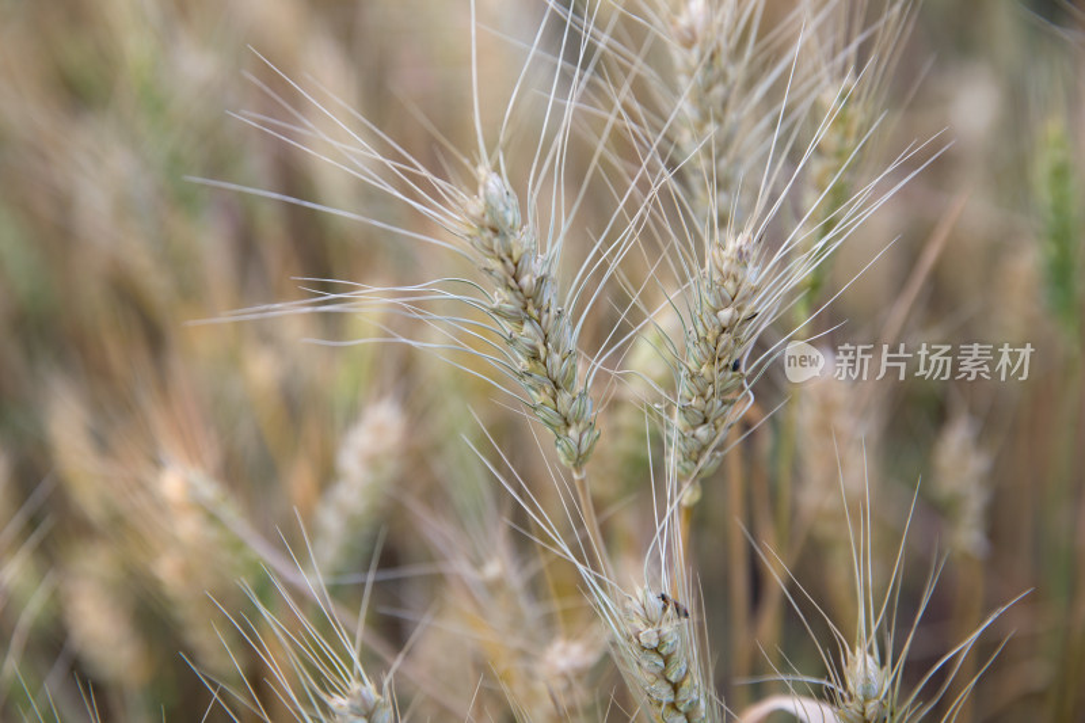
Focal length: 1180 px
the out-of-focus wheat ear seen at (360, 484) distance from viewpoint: 48 cm.
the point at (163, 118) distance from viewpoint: 55 cm.
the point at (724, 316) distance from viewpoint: 33 cm.
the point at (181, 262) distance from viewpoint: 57 cm.
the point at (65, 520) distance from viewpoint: 60 cm.
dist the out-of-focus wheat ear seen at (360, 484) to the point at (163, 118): 21 cm.
